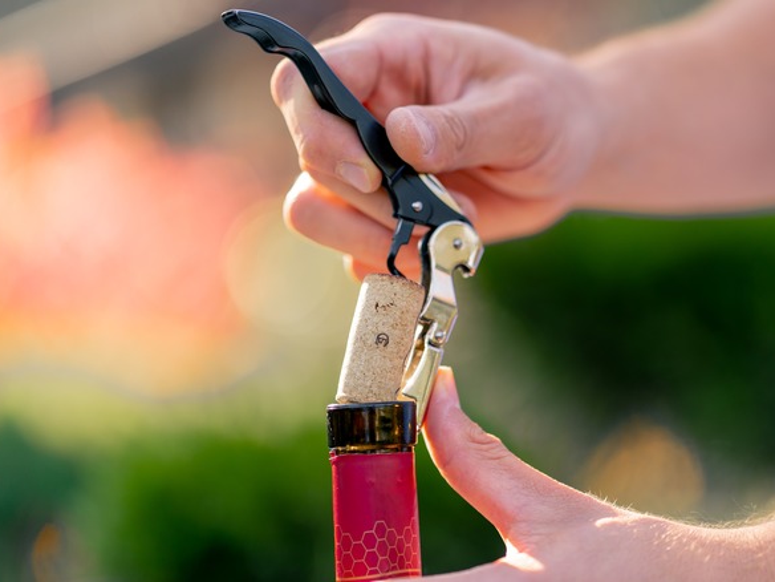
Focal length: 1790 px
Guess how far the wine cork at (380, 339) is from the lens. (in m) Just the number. 0.565
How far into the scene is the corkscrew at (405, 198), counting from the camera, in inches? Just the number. 24.1
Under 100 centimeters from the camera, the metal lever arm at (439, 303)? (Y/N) Y
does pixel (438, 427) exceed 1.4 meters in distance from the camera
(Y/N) N
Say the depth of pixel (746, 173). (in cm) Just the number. 87.1
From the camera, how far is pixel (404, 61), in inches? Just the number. 27.0
